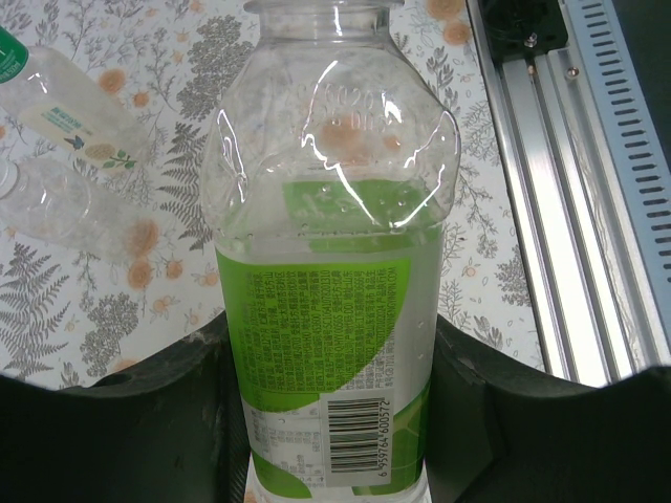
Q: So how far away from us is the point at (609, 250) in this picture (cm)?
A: It's roughly 34.2 centimetres from the lens.
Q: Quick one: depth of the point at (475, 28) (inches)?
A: Approximately 16.6 inches.
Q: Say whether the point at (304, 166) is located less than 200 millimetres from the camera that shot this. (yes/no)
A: Yes.
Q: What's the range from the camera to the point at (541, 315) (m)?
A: 0.340 metres or so.
